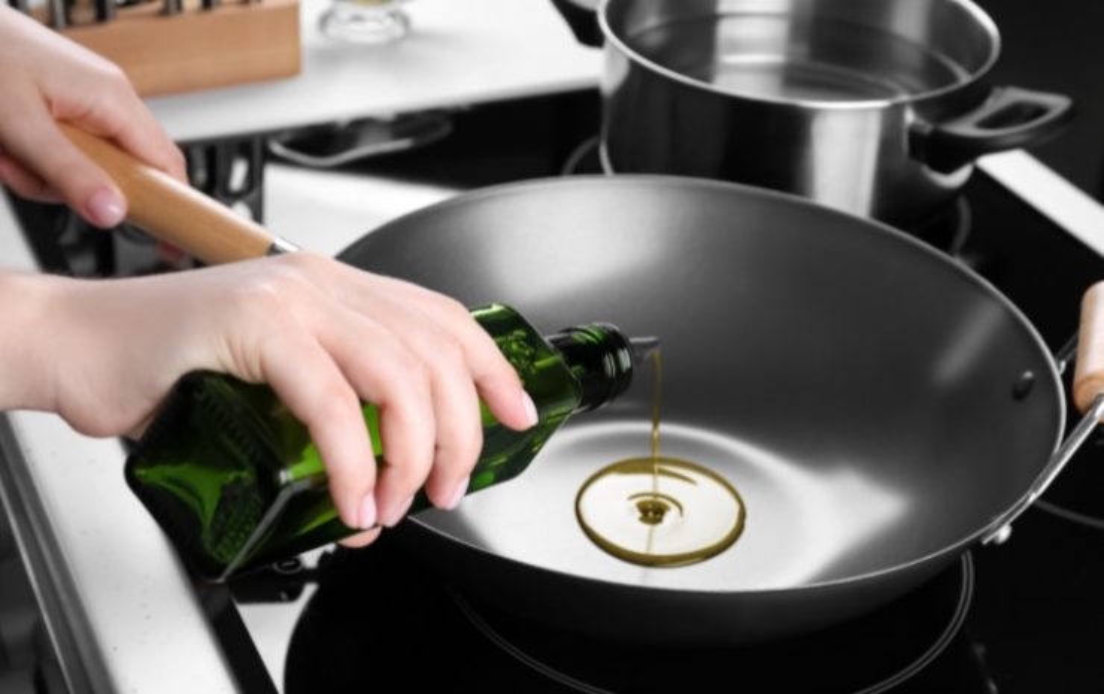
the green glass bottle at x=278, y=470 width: 6.6 cm
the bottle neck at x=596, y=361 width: 3.5 cm
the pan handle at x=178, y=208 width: 2.7 cm
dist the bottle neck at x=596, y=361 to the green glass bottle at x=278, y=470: 18.8 cm
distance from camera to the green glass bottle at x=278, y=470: 91.5 cm
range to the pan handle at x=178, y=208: 111.9 cm
